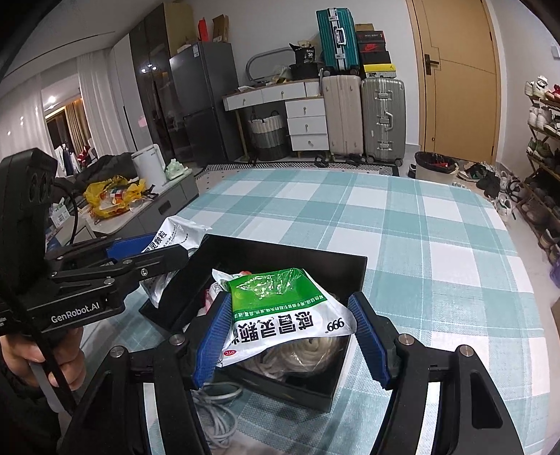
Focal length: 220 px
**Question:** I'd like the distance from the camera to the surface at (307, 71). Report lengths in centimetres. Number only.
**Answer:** 150.4

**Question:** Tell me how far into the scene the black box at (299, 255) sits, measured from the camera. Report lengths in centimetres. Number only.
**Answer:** 20.1

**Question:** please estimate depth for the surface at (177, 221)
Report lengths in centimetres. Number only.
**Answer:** 19.2

